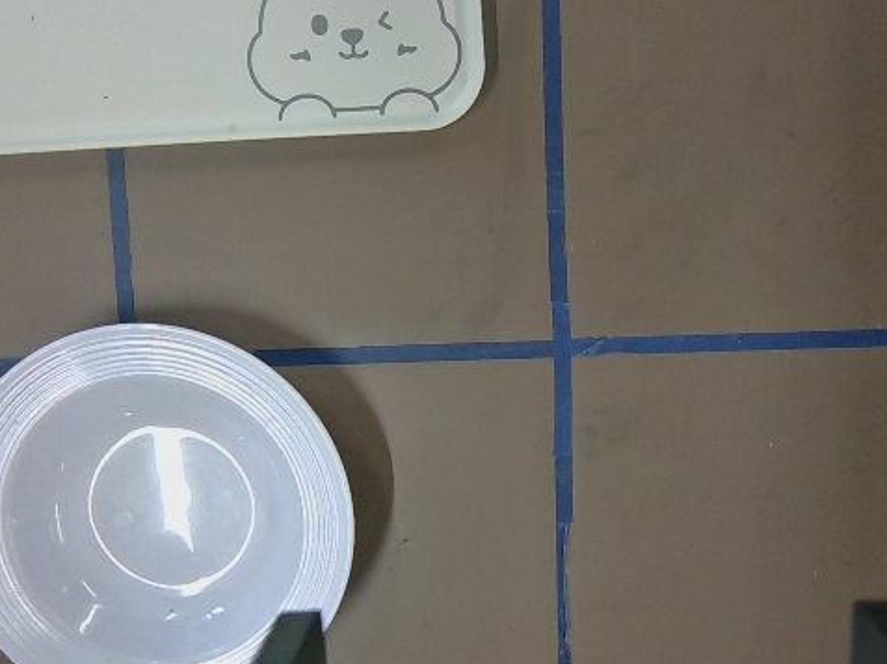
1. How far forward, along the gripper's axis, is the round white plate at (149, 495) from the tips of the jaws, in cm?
Looks like 32.9 centimeters.
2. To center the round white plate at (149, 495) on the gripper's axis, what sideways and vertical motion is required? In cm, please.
The gripper should go 22.5 centimeters left and 8.3 centimeters down.
